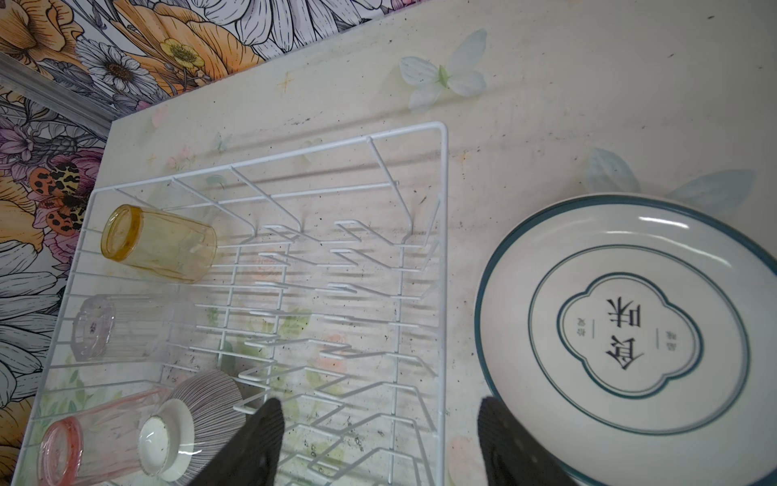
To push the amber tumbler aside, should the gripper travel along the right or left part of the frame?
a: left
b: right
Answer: a
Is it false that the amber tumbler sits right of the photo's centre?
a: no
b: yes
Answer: b
